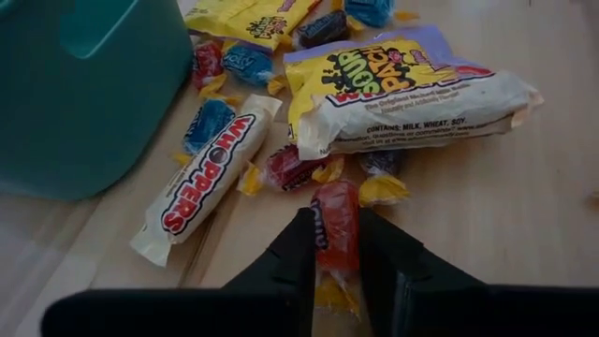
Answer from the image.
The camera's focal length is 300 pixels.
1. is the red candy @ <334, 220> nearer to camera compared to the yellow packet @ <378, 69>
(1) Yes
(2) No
1
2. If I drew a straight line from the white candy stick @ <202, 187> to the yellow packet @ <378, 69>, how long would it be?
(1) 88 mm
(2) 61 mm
1
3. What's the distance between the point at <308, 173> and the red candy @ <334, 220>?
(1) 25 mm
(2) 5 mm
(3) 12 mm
1
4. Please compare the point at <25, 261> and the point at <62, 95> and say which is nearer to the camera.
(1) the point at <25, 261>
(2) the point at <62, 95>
2
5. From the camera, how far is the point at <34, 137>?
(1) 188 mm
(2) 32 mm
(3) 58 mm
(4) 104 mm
4
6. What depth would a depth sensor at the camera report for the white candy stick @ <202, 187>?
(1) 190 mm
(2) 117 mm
2
